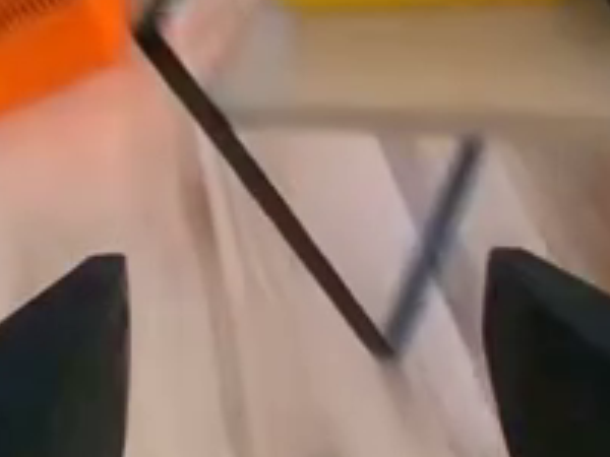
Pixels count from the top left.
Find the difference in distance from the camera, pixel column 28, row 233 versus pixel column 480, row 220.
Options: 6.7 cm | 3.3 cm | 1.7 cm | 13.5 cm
13.5 cm
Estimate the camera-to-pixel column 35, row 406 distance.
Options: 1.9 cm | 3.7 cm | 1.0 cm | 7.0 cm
7.0 cm
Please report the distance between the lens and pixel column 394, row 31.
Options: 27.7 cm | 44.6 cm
27.7 cm
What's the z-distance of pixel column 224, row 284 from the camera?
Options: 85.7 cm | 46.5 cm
46.5 cm
